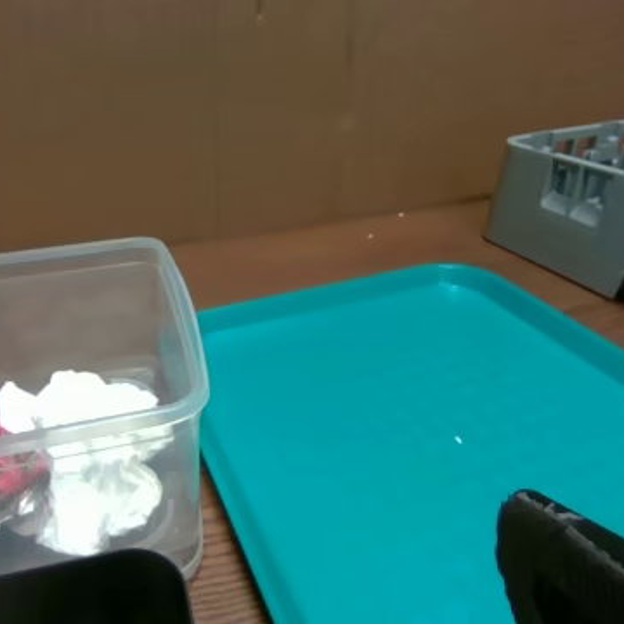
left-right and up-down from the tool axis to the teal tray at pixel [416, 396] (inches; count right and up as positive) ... [+5, -6]
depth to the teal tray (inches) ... 15
